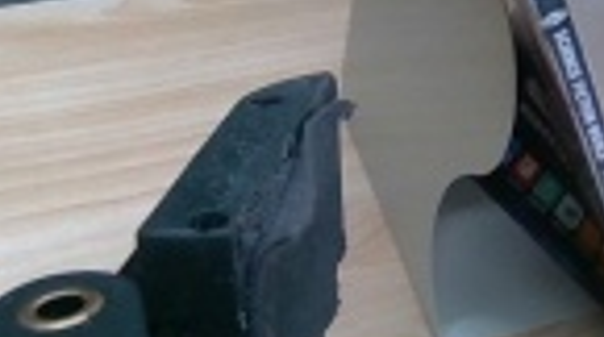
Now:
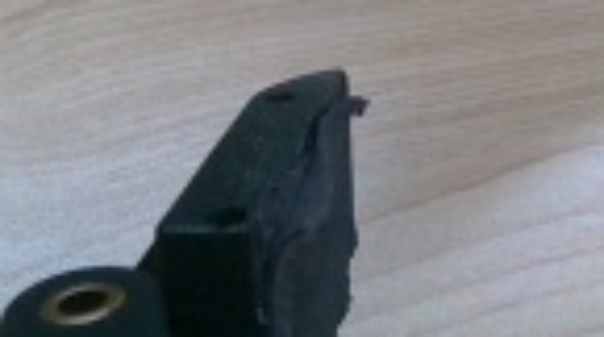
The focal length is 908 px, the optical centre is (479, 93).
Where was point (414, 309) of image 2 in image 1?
out of view
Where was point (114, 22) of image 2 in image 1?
out of view
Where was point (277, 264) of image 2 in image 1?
on the gripper
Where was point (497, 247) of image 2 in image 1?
out of view
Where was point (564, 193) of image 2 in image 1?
out of view
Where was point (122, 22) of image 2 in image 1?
out of view
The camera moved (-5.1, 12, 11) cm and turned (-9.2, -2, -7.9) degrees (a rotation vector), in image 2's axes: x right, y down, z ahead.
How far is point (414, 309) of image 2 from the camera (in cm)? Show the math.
In image 1: out of view, so can't triangulate
Depth: about 17.2 cm
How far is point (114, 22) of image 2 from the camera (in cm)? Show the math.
In image 1: out of view, so can't triangulate
Depth: about 18.5 cm
